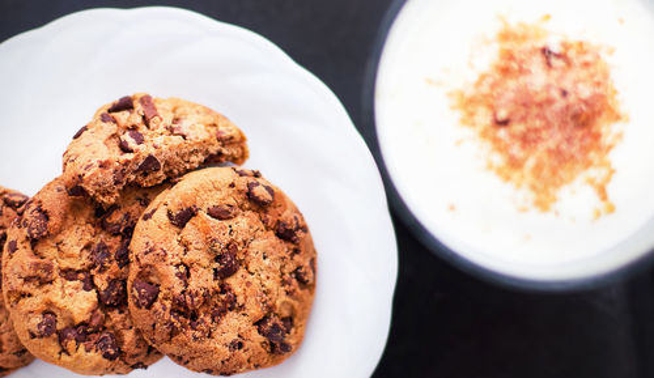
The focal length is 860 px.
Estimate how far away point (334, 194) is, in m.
0.289
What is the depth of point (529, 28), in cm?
25.5
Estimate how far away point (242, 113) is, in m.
0.292
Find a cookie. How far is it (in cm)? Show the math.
Position in the image: (223, 272)
Edge pixels: (217, 168), (228, 374)
Size in the image = √((228 − 217)² + (374 − 168)²) = 206 px
True size ≈ 6.4 cm
Depth = focal length × true size ÷ size in the image = 860 × 6.4 ÷ 206 = 26.7 cm
